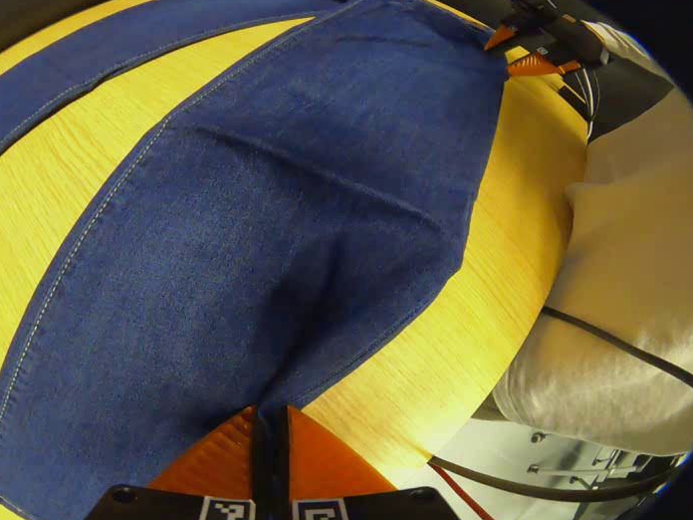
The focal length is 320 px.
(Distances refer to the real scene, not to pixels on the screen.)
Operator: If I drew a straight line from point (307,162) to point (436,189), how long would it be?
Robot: 0.083 meters
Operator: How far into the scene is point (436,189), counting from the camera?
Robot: 0.195 meters
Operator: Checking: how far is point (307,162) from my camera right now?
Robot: 0.175 meters
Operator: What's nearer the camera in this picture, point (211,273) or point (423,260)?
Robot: point (211,273)
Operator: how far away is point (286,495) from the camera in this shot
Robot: 0.067 meters
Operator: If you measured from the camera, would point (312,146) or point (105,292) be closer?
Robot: point (105,292)
